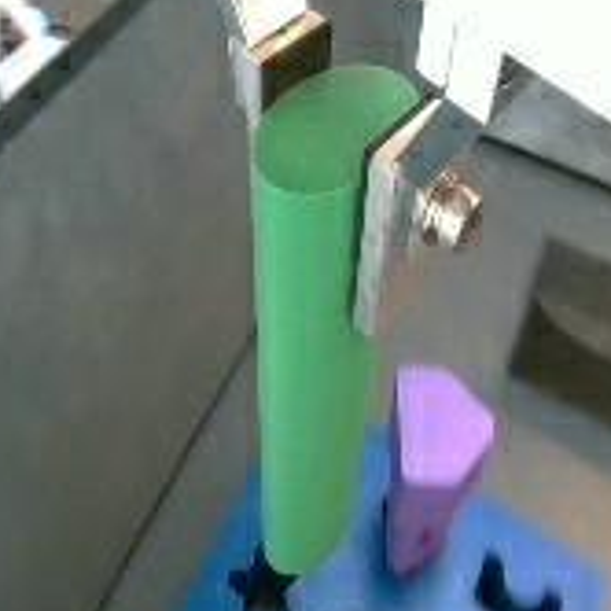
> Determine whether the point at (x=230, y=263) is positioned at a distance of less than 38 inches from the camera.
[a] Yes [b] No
a
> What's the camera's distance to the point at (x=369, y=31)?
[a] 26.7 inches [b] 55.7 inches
a
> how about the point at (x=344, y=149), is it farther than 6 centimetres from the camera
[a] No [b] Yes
b
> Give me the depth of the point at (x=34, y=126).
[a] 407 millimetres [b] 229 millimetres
a
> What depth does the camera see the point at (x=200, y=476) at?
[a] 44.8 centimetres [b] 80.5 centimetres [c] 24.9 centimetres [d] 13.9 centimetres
a
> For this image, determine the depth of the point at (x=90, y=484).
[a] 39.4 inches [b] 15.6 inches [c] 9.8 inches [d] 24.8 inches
b
